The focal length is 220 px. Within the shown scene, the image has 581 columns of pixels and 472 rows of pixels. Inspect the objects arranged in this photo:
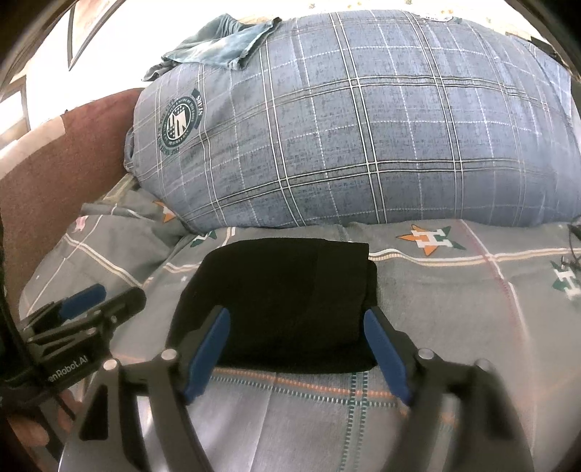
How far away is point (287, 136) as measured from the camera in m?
0.353

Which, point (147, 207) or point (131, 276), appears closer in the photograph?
point (131, 276)

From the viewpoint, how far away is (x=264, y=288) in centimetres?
21.8

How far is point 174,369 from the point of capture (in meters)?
0.065

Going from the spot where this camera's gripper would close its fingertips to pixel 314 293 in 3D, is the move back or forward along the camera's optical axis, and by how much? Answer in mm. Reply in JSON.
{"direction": "forward", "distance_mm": 71}

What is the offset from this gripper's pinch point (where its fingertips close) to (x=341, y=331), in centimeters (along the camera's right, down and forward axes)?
(3.5, 2.9, 3.7)

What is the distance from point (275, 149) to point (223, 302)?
0.277 m

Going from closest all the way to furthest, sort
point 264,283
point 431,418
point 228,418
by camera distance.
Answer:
point 431,418, point 228,418, point 264,283

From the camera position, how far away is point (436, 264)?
0.243m

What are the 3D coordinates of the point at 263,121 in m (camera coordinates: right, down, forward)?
(-0.059, -0.231, 0.354)

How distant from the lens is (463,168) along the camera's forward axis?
0.279 metres

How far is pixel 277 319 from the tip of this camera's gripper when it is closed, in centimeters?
6.8

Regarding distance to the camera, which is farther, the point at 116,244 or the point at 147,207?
the point at 147,207

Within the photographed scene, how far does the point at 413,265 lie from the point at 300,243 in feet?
0.476

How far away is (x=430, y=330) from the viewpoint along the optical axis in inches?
6.88

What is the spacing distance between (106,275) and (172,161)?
0.292 metres

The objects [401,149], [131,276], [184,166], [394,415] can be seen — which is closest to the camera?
[394,415]

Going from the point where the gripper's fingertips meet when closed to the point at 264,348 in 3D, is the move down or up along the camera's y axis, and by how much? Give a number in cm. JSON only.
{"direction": "down", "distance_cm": 4.8}

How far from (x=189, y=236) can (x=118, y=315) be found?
41.1 centimetres

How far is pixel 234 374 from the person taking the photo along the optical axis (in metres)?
0.190

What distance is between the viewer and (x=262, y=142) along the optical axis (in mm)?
368

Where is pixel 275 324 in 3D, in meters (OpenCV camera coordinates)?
(-0.017, 0.065, 0.187)

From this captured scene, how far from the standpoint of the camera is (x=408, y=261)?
260 millimetres

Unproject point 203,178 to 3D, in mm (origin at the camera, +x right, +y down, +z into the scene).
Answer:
(-192, -147, 422)

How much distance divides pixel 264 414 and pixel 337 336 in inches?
3.76

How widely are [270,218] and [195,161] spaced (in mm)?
208

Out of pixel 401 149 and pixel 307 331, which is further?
pixel 401 149
